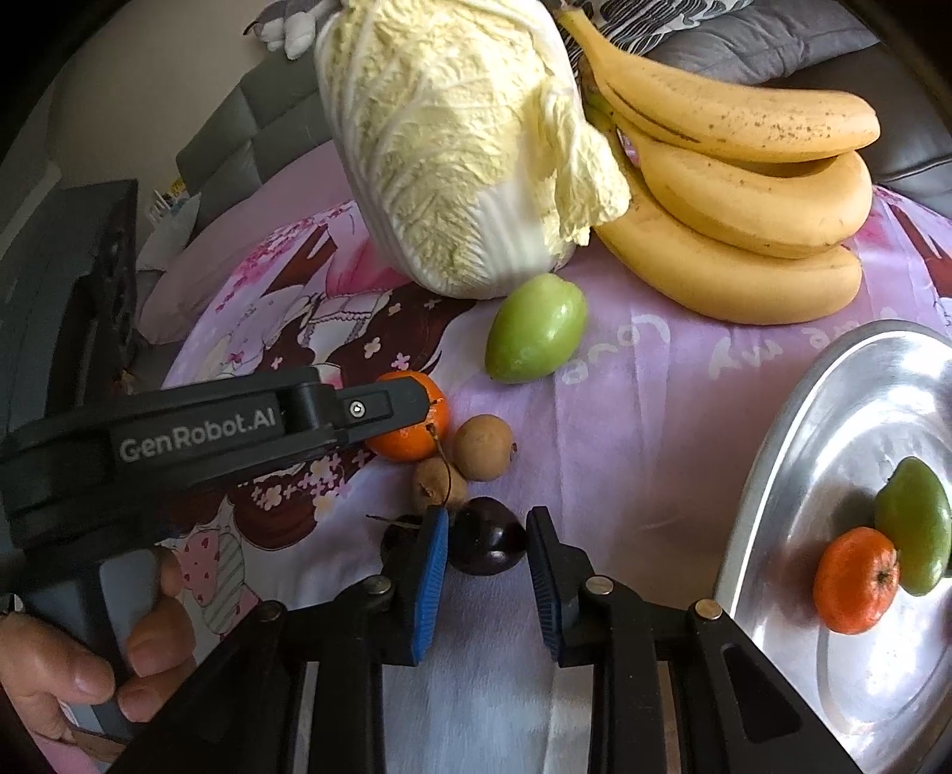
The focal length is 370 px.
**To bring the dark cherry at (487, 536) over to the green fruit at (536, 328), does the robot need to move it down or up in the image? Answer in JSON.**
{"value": "up"}

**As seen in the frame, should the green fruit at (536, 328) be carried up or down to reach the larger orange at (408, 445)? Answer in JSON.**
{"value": "down"}

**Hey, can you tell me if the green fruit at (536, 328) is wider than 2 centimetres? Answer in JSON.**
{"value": true}

